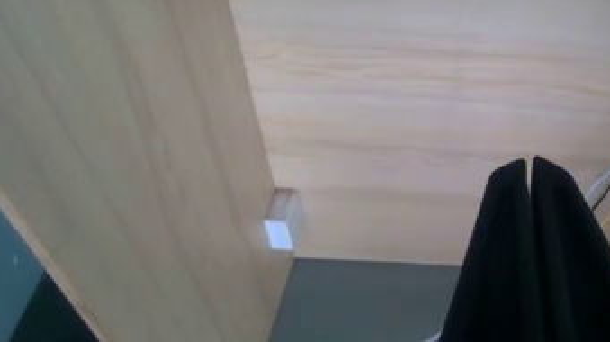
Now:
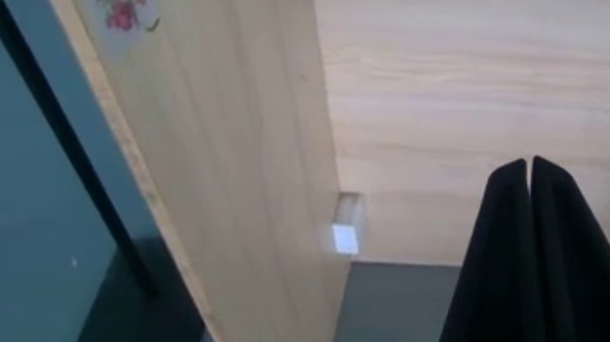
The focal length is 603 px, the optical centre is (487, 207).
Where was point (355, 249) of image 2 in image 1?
[289, 245]
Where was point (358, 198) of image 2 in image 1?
[293, 195]
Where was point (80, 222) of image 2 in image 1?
hidden
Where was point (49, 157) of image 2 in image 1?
hidden
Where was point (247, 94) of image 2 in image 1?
[127, 87]
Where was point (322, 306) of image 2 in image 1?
[252, 302]
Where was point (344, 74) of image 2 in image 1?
[265, 70]
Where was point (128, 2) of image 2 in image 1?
out of view
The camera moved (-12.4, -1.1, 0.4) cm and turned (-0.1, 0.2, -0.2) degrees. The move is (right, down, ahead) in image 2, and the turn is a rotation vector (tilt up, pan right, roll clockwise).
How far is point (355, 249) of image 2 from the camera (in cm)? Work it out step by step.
Same point in image 1: (289, 245)
Lens distortion: small
Corrected for the turn = (289, 245) rotated by (0.1, -0.2, 0.2) degrees = (287, 243)
Disparity in x = 287 - 355 = -68 px
Pixels from centre = 287 - 487 = -200 px
Depth = (focal length * move right - pixels from centre * move ahead) / disparity = (603 * (-12.4) - (-200) * 0.4) / (-68) = (-7477.2 - (-80)) / (-68) = -7397.2 / (-68) = 108.8 cm
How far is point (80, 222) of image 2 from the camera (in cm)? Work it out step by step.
Same point in image 1: hidden, so can't triangulate
Estimated depth: about 115.9 cm
